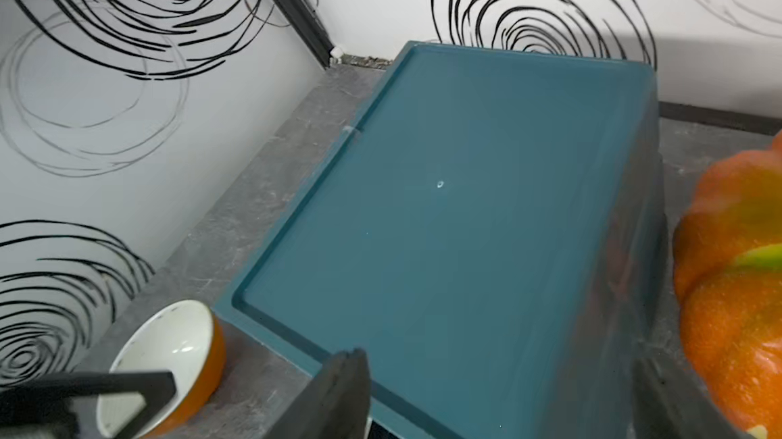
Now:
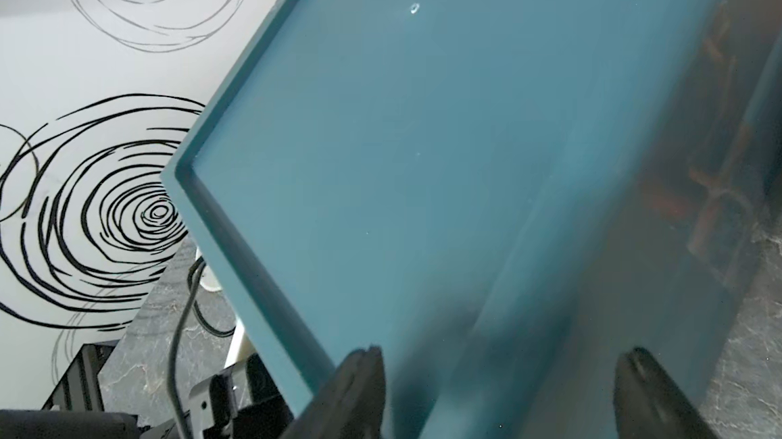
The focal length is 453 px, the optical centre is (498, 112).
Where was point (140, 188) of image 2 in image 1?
[6, 330]
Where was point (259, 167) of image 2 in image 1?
[325, 289]
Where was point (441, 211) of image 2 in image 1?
[483, 311]
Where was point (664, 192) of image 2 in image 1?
[603, 296]
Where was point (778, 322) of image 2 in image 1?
hidden
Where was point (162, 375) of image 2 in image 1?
out of view
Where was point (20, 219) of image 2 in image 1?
out of view
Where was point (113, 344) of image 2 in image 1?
out of view
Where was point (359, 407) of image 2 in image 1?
on the gripper
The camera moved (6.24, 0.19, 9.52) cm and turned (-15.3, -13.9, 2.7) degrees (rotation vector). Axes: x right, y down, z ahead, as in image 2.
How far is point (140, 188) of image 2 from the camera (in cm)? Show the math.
In image 1: (6, 330)
Lens distortion: small, but non-square pixels can throw off triangulation
Depth ≈ 61.7 cm
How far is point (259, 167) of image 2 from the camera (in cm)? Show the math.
In image 1: (325, 289)
Lens distortion: small, but non-square pixels can throw off triangulation
Depth ≈ 16.8 cm
